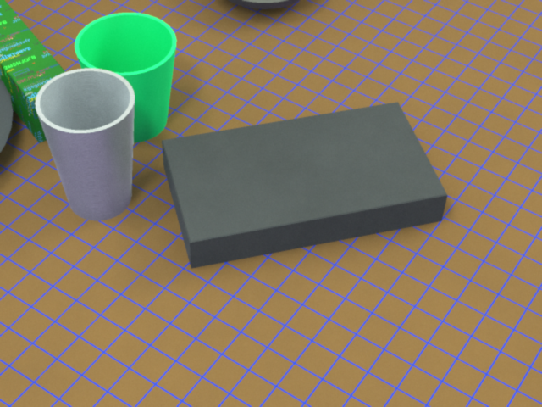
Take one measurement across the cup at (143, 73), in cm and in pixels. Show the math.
Real size ≈ 8.8 cm
Opposite edges: (104, 17), (168, 108)
Size in pixels = √((168 - 104)² + (108 - 17)²) = 111 px
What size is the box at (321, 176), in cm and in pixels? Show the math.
Real size ≈ 19.8 cm
Opposite edges: (173, 205), (427, 157)
Size in pixels = √((427 - 173)² + (205 - 157)²) = 258 px
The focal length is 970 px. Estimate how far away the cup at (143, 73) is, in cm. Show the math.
Distance from the camera = focal length · real size / size in pixels = 970 · 8.8 / 111 = 76.9 cm
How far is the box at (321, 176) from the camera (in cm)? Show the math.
Distance from the camera = focal length · real size / size in pixels = 970 · 19.8 / 258 = 74.4 cm
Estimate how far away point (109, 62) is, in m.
0.797
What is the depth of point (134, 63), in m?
0.805
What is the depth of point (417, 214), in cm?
72.7
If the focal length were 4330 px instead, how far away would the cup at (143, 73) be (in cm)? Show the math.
Distance from the camera = focal length · real size / size in pixels = 4330 · 8.8 / 111 = 343.3 cm
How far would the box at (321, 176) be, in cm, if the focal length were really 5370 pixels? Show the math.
Distance from the camera = focal length · real size / size in pixels = 5370 · 19.8 / 258 = 412.1 cm
